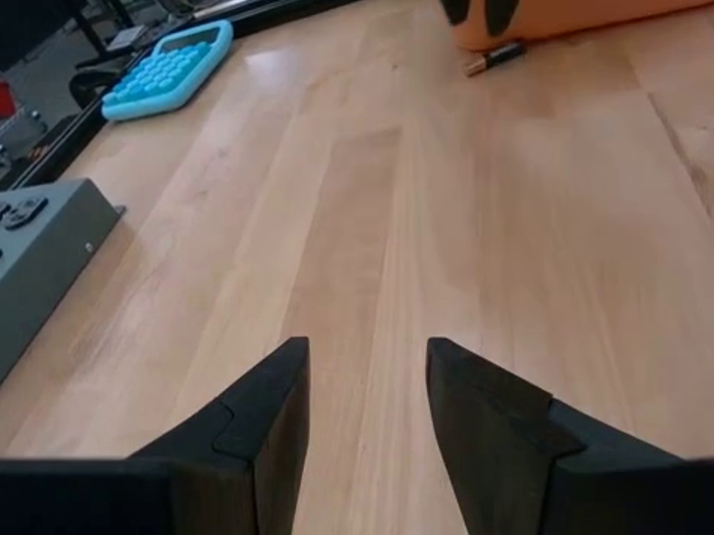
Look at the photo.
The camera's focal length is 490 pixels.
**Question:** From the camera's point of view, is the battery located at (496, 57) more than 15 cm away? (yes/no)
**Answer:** Yes

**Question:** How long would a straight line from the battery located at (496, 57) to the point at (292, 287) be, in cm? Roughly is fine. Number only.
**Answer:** 22

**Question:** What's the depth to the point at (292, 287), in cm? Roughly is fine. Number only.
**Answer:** 26

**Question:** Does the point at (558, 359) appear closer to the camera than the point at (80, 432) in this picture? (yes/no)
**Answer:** Yes

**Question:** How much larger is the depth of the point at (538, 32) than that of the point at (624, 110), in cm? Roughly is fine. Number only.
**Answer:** 7

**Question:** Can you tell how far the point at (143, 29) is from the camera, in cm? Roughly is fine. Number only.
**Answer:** 448

